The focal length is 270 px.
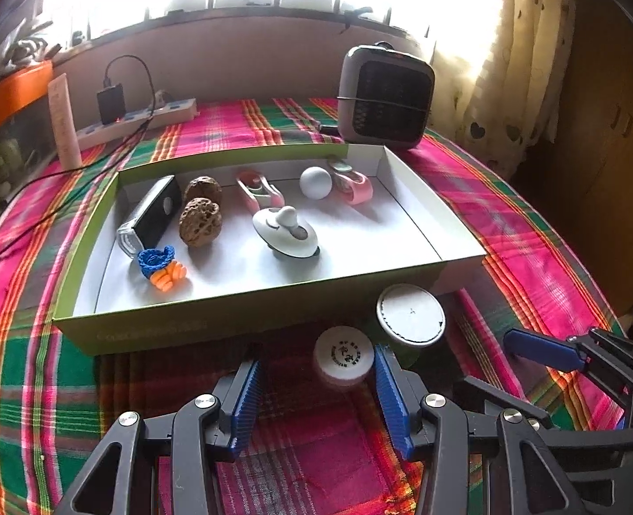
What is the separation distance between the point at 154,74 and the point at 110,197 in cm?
45.0

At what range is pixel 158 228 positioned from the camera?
6.45 inches

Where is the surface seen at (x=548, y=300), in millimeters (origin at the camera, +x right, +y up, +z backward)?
(209, -34, -174)

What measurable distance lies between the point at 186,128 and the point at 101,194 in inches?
7.02

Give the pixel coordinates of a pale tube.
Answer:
(63, 122)

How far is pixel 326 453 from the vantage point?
0.094m

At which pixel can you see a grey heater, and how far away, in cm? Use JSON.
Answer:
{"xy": [383, 98], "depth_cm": 27.5}

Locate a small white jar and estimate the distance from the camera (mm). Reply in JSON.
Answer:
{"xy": [342, 355], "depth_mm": 111}

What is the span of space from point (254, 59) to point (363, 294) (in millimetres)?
571

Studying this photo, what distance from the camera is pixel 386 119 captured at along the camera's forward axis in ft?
0.966

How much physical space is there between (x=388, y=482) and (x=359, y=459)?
0.018 metres

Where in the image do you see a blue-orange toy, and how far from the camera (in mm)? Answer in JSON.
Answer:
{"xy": [162, 267], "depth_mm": 128}

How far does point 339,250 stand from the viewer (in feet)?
0.593

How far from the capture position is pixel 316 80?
0.532 m

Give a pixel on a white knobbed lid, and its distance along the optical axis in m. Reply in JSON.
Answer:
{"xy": [287, 234], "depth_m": 0.154}

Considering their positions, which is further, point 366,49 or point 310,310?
point 366,49

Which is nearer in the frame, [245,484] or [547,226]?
[245,484]

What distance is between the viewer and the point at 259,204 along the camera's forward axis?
0.194 meters

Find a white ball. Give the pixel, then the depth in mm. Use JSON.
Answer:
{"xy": [316, 182], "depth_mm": 206}

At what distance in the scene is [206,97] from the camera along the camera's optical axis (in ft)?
1.558

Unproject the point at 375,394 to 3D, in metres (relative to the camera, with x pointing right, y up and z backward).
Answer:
(0.028, -0.065, -0.115)

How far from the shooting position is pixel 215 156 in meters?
0.199

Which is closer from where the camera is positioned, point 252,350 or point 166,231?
point 252,350
